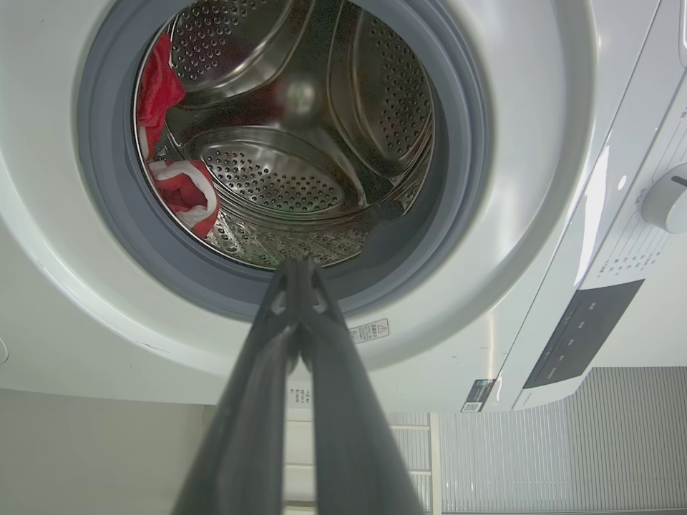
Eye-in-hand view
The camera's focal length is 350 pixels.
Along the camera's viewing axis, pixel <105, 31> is 23.4 cm out.
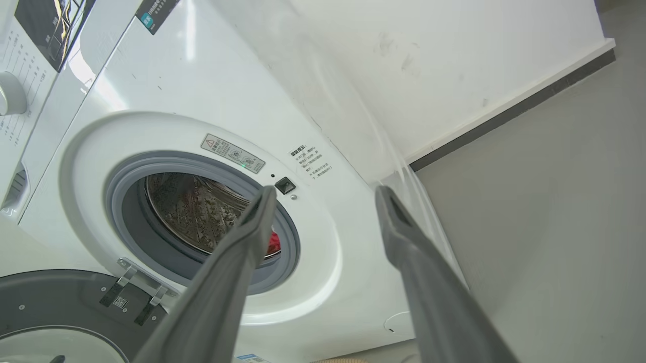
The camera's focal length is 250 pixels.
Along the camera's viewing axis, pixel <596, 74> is 70.3 cm out.
